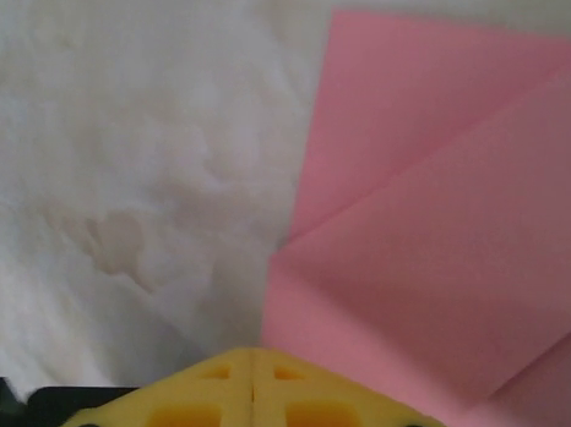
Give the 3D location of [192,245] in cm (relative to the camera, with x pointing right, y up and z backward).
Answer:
(-2.8, -0.9, -14.4)

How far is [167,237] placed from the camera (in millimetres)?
151

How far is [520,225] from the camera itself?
88mm

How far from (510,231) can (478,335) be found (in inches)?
0.85

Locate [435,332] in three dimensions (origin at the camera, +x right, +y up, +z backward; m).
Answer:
(0.030, -0.024, -0.101)

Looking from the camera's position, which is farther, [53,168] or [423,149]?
[53,168]

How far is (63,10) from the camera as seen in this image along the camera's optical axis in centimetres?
16.8

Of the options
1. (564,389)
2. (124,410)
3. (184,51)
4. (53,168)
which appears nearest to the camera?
(124,410)

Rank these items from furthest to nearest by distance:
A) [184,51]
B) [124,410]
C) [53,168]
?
[53,168] → [184,51] → [124,410]

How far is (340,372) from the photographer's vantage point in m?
0.118

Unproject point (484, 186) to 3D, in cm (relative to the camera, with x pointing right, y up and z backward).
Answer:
(3.6, 0.5, -9.0)

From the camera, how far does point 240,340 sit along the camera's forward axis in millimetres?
138

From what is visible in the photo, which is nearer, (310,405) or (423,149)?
(310,405)

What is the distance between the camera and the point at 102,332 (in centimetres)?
18.8

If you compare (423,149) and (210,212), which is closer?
(423,149)

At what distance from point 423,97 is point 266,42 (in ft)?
0.136

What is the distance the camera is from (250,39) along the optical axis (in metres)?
0.117

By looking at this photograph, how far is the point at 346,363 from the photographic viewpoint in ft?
0.382

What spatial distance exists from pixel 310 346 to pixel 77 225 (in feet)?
0.370

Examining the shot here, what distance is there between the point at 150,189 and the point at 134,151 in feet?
0.046

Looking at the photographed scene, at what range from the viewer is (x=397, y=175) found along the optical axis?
0.100m

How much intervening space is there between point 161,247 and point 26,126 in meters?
0.099

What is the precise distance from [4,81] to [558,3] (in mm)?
217
